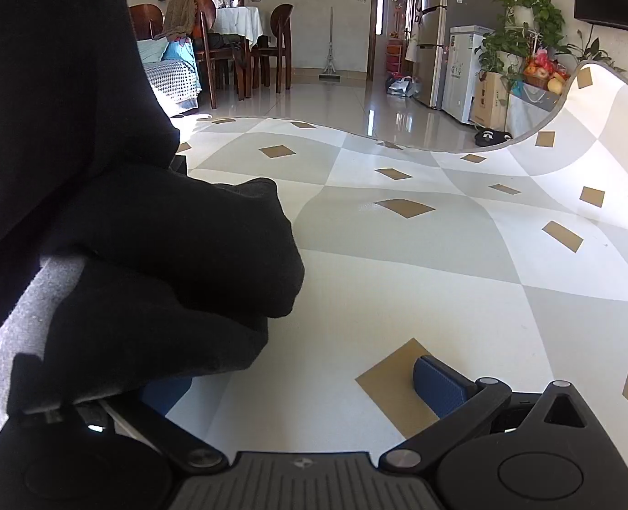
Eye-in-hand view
Question: Which is closest to the camera between point (294, 374) and point (207, 124)? Tell me briefly.
Answer: In the depth comparison of point (294, 374) and point (207, 124), the closer one is point (294, 374).

Question: Tell me how far into the scene point (329, 118) sits, measured from the camera. No need to be exact. Tell me briefly.
Answer: Point (329, 118) is at a depth of 85 inches.

Question: Estimate the real-world distance between point (581, 255) and point (251, 423). No need to be exact. Tell me briefly.
Answer: Between point (581, 255) and point (251, 423), the distance is 12 inches.

Question: Work out how far point (581, 255) is from the camera's viewpoint. No need to be exact. Tell me briefly.
Answer: Relative to the camera, point (581, 255) sits at a depth of 10 inches.

Question: For this photo, is point (251, 423) or point (279, 83) closer to the camera? Tell me briefly.
Answer: Point (251, 423) and point (279, 83) differ in depth, and the closer of them is point (251, 423).

Question: Depth reading at point (212, 276)? No need to be exact. Tell me briefly.
Answer: From the lens, point (212, 276) is about 5 inches away.

